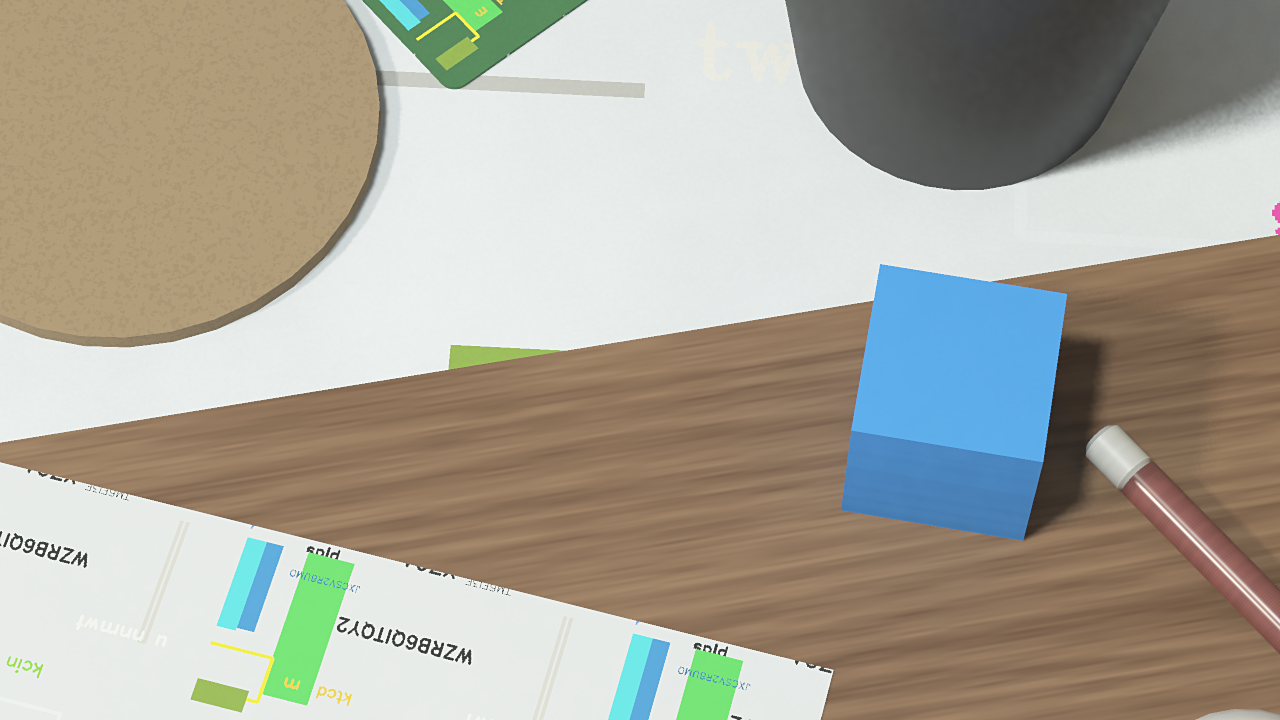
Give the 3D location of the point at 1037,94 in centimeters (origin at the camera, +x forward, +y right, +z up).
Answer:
(57.1, 7.0, 4.7)

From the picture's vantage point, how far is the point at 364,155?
610mm

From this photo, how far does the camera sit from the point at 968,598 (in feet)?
1.877

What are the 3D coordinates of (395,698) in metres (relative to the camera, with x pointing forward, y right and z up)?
(0.564, -0.042, -0.059)

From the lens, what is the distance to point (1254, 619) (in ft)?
1.852

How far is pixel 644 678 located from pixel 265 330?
3.85 inches

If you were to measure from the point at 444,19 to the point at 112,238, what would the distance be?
78 millimetres

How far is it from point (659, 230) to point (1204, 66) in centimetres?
11.1

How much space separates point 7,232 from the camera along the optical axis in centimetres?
60.2

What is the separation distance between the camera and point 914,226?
0.607m

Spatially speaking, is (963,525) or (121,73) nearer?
(963,525)

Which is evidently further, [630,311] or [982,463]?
[630,311]

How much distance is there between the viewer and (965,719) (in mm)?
562

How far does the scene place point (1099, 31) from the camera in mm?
552

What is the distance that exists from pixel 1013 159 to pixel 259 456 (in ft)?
0.486

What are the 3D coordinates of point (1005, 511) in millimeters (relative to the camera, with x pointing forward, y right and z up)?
(568, 64, -26)

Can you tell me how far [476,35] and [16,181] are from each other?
9.2 centimetres

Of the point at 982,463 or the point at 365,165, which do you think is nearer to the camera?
the point at 982,463

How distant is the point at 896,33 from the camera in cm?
55.4

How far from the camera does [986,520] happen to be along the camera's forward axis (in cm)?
57.3

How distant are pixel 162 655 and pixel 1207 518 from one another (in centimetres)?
18.5
